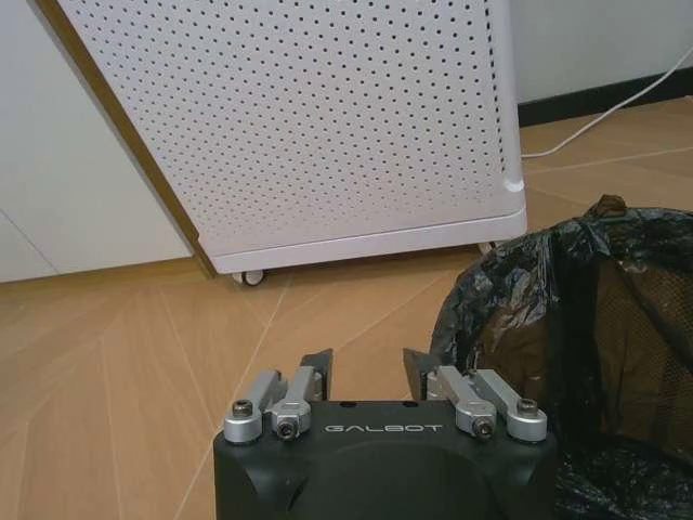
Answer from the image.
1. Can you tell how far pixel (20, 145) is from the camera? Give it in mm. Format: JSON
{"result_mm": 816}
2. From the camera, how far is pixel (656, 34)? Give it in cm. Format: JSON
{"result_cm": 88.3}
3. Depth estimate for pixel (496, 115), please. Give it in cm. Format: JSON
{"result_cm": 55.2}
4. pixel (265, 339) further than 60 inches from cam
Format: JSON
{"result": false}
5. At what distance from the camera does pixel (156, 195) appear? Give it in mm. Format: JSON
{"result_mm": 815}
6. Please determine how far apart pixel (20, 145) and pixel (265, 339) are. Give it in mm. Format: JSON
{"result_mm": 619}
